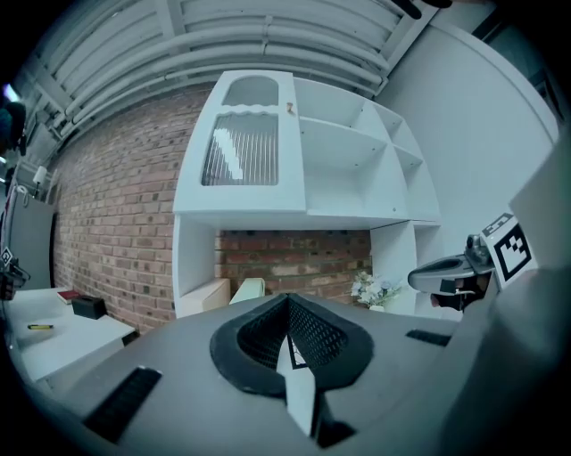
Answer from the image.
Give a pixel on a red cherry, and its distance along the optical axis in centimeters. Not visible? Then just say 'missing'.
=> missing
I need the actual distance from the spot at pixel 326,283 to the spot at pixel 239,254, not the on-screen one. In centimeters, please. A rough figure will do.
=> Approximately 42cm.
the spot at pixel 241,296 further from lens than the spot at pixel 382,183
=> no
Need depth of the small knob from the camera. In centimeters, please. A rough figure will do. Not visible? Then just say 'missing'.
=> About 33cm from the camera.
